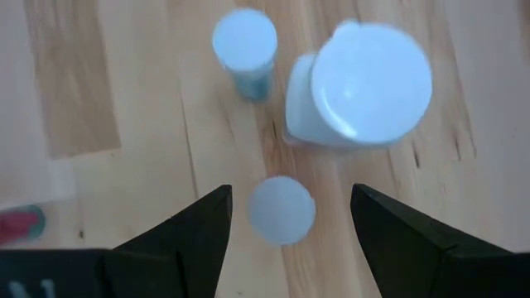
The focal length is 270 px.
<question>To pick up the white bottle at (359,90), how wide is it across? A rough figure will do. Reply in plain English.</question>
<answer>Looks like 51 millimeters.</answer>
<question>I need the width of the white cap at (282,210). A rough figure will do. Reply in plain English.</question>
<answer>Close to 26 millimeters.</answer>
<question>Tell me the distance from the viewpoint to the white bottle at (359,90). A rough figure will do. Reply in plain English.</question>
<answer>Approximately 85 millimeters.</answer>
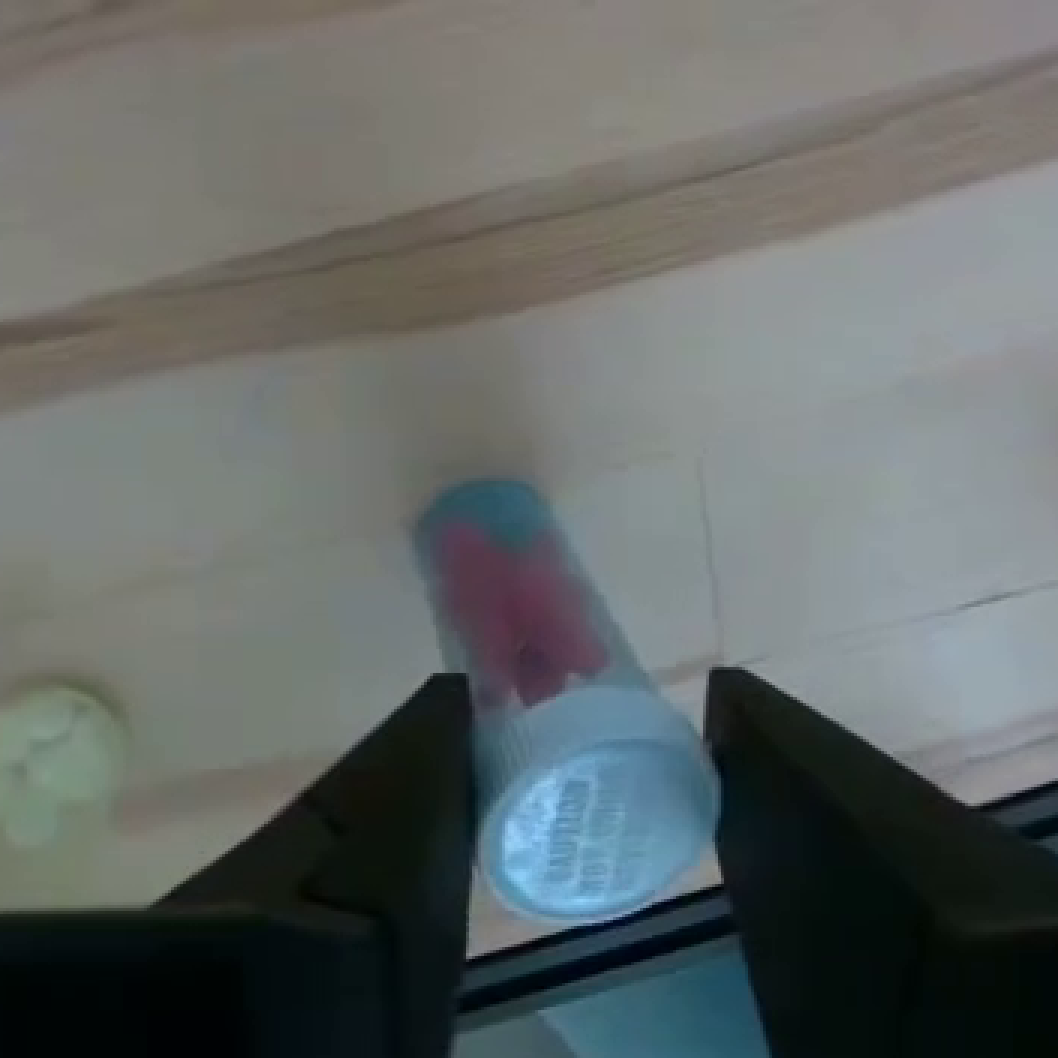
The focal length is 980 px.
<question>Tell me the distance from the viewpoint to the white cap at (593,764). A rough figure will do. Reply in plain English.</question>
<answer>Approximately 90 millimeters.</answer>
